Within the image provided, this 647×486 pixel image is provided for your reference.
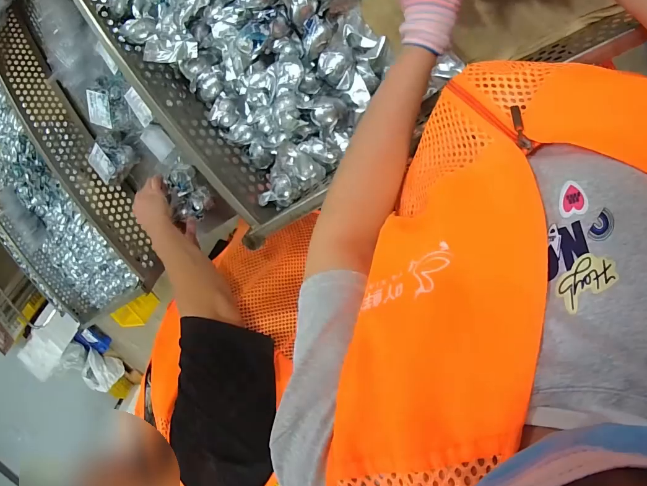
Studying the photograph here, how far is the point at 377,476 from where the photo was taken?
0.637 feet

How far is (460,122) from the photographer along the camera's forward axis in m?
0.284

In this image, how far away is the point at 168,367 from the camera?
0.538 metres

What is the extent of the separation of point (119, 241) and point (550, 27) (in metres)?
0.914

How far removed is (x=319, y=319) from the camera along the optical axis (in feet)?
0.984

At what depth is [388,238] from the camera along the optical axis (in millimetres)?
285

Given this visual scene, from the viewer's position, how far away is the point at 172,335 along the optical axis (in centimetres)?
55.4

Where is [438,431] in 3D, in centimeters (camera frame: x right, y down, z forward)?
(5.5, 9.9, 17.3)

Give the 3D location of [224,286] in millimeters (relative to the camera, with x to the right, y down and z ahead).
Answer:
(-152, 67, 568)

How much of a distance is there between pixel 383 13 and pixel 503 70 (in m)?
0.272

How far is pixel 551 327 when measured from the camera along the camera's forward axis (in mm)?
162

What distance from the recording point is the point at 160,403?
0.528m

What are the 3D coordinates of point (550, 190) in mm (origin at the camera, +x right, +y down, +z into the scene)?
(138, -31, 201)

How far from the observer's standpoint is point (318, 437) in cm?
23.3
